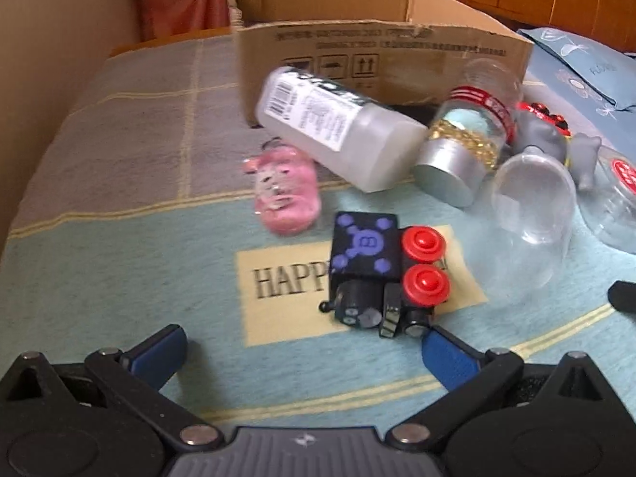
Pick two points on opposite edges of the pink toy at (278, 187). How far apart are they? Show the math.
True size ≈ 3.4 cm
Endpoints: (255, 194), (316, 178)
Size in pixels = √((316 - 255)² + (194 - 178)²) = 63 px
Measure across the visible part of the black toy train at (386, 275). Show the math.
True size ≈ 5.0 cm
Endpoints: (329, 265), (450, 286)
Size in pixels = √((450 - 329)² + (286 - 265)²) = 123 px
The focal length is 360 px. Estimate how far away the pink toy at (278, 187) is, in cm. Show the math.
Depth = focal length · true size / size in pixels = 360 · 3.4 / 63 = 19.4 cm
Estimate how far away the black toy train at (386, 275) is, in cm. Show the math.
Depth = focal length · true size / size in pixels = 360 · 5.0 / 123 = 14.6 cm
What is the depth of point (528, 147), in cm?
20.0
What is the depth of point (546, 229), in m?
0.17
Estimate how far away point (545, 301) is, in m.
0.16
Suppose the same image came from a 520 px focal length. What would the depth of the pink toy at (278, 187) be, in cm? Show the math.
Depth = focal length · true size / size in pixels = 520 · 3.4 / 63 = 28.1 cm
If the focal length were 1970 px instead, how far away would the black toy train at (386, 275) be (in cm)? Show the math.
Depth = focal length · true size / size in pixels = 1970 · 5.0 / 123 = 80.1 cm
